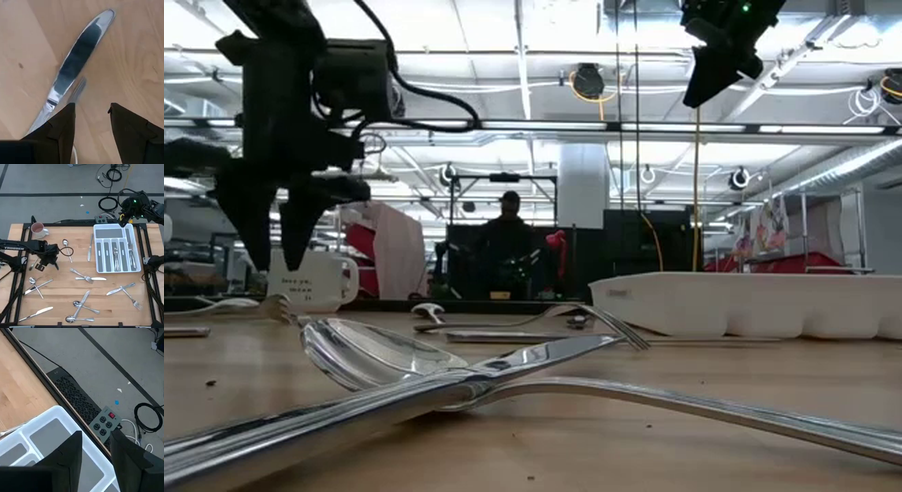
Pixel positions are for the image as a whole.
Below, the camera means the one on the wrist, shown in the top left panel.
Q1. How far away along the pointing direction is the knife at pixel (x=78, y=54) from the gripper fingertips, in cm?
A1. roughly 4.8 cm

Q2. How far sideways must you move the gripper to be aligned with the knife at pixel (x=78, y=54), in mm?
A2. 13 mm left

